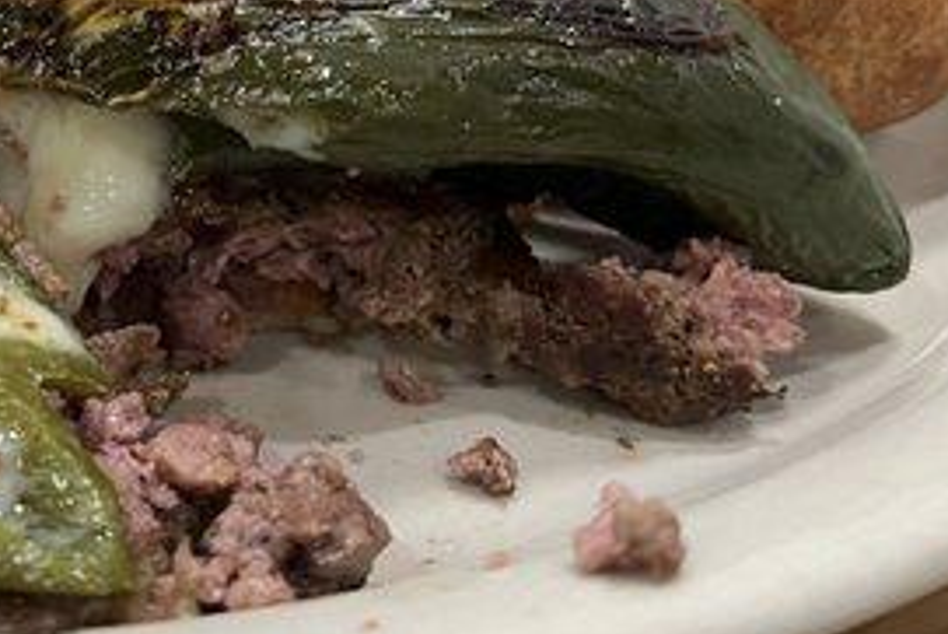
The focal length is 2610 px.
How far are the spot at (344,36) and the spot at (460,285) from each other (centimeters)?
Roughly 3.2 centimeters.
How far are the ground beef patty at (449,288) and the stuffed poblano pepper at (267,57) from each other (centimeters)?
Roughly 3.4 centimeters.
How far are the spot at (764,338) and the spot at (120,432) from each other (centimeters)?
Roughly 6.5 centimeters.
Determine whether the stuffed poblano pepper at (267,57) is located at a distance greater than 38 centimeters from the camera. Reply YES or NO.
NO.
